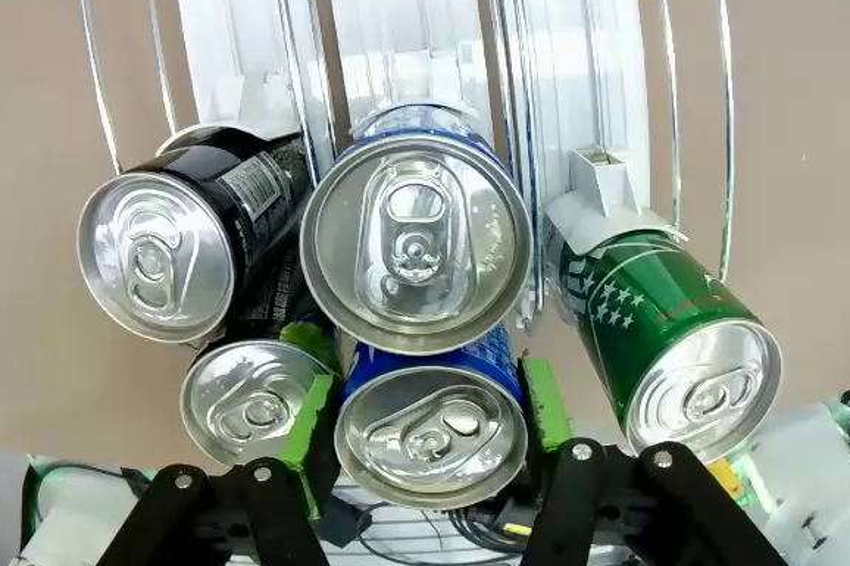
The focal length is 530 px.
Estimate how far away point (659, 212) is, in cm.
25.0
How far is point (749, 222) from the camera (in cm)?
24.8
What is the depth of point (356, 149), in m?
0.11
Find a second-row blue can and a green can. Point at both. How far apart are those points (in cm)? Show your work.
Second-row blue can: pixel (430, 435), depth ≈ 13.1 cm
Green can: pixel (688, 365), depth ≈ 12.1 cm
Difference across the image ≈ 7.0 cm
Depth difference = 13.1 − 12.1 = 1.0 cm
Distance = √(difference across the image² + depth difference²) = √(7.0² + 1.0²) = 7.1 cm
